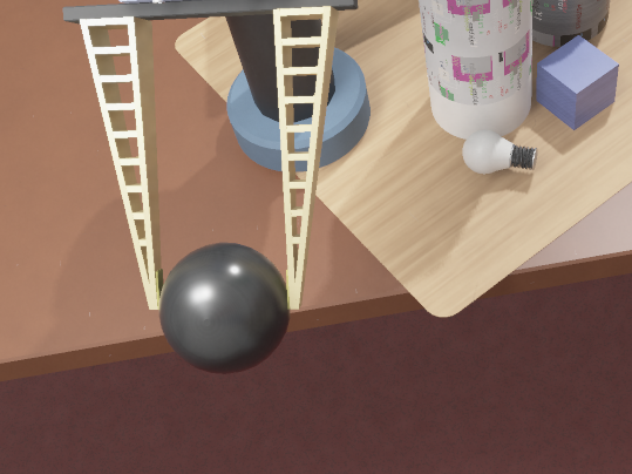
(1) What's the distance to the ball located at 224,307 from the camera position?
Solution: About 391mm.
(2) How much greater is the camera distance to the bulb located at 496,153 than to the point at 117,146?
Solution: About 265mm.
(3) how far away is the block located at 576,82 from the camera in this shot
Solution: About 679mm.
